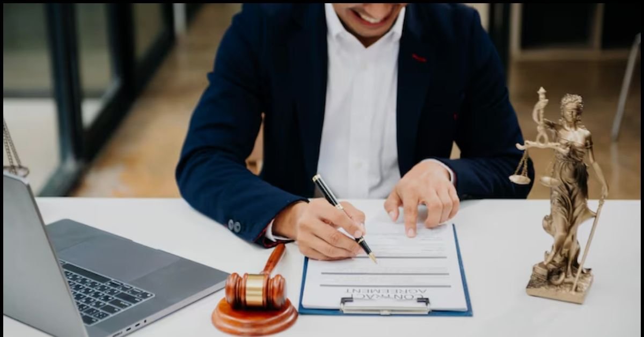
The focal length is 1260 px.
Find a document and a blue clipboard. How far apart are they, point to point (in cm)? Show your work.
Document: at (392, 270), depth ~ 179.4 cm
Blue clipboard: at (431, 312), depth ~ 169.7 cm
Gap across the image ~ 6.8 cm
Depth gap = 179.4 - 169.7 = 9.7 cm
Straight-line distance = sqrt(gap across the image**2 + depth gap**2) = sqrt(6.8**2 + 9.7**2) = 11.8 cm
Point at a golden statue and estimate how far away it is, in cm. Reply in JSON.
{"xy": [564, 199], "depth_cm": 169.0}
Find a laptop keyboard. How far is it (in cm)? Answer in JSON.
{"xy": [100, 294], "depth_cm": 173.7}
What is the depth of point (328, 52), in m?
2.27
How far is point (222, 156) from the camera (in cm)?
212.8
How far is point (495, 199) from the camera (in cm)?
211.2
